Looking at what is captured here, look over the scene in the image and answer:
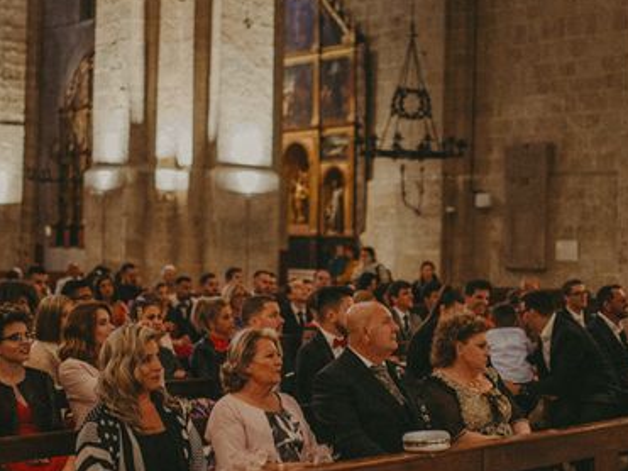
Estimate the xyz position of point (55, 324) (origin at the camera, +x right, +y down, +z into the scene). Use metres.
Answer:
(-1.43, 0.49, 6.41)

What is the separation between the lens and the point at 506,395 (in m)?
5.61

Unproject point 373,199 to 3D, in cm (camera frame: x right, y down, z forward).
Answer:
(102, -63, 1980)

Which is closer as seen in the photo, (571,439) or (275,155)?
(571,439)

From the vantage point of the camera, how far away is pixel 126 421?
14.6 ft

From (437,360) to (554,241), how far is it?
41.5ft

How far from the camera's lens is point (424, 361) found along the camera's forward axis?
7.43 meters

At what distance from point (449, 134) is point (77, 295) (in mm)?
11022

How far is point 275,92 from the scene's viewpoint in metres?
15.7

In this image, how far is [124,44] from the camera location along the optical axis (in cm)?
1554

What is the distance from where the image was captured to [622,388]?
735 cm

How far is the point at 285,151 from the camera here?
21.3 m

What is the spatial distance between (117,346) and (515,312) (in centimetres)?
479

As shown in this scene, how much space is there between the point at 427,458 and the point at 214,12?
455 inches

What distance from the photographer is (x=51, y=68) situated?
1129 inches

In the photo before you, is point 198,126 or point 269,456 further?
point 198,126

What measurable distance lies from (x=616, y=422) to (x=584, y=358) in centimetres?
210

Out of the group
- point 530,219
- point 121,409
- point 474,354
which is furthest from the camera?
point 530,219

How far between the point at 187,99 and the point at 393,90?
5.41m

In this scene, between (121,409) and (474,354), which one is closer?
(121,409)

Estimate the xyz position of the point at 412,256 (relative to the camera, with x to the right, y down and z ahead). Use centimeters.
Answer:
(162, 35, 1901)

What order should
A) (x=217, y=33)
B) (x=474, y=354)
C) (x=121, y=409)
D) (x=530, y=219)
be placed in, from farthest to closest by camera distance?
(x=530, y=219)
(x=217, y=33)
(x=474, y=354)
(x=121, y=409)

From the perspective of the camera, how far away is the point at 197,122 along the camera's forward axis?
1521 cm
